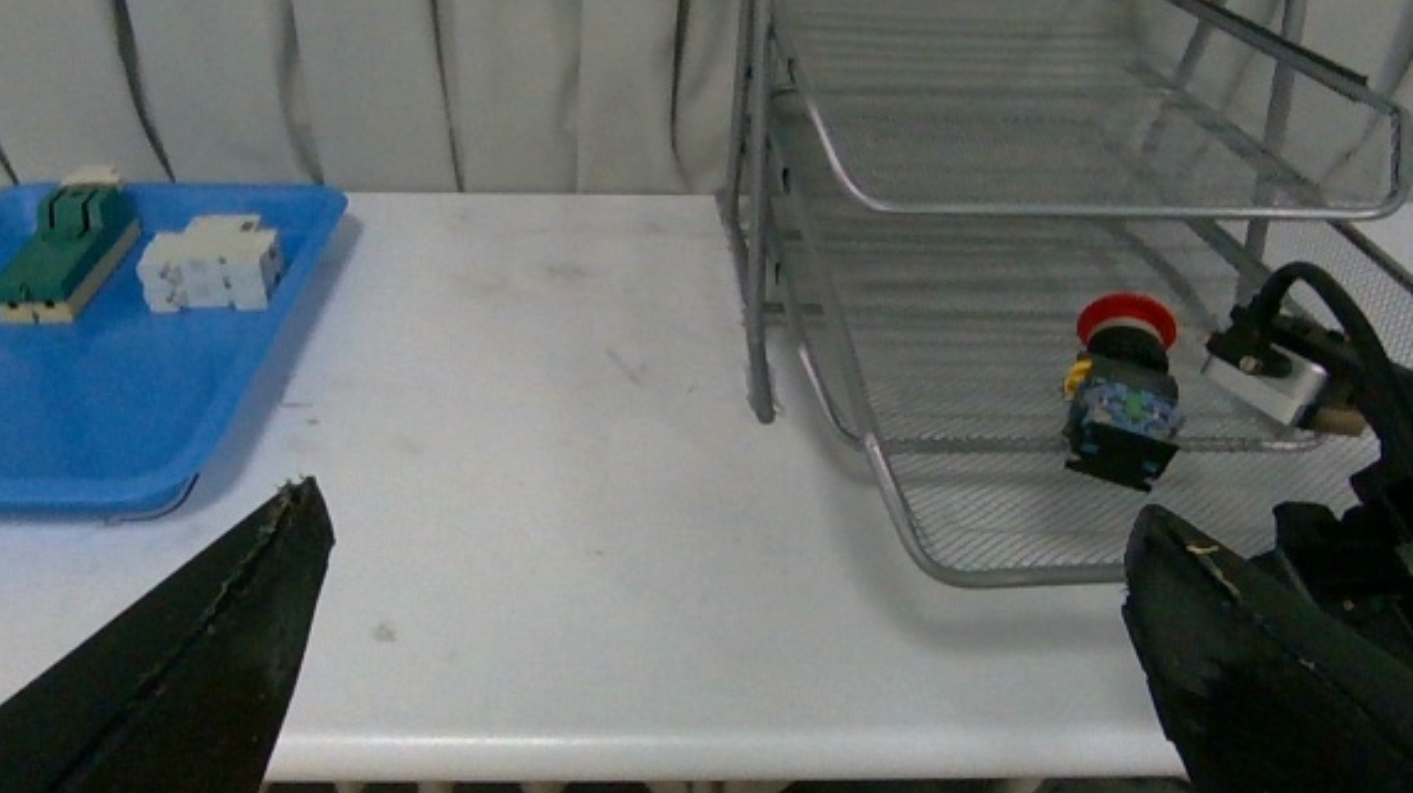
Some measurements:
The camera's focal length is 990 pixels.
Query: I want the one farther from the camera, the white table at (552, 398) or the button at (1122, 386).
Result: The white table.
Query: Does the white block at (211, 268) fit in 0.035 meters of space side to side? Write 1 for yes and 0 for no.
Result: 0
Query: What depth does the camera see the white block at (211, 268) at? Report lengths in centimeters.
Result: ~59.5 centimeters.
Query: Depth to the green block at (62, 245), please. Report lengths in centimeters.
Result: ~62.9 centimeters.
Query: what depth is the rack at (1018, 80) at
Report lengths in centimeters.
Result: ~65.6 centimeters.
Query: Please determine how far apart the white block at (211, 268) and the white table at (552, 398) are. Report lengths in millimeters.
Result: ~232 millimeters.
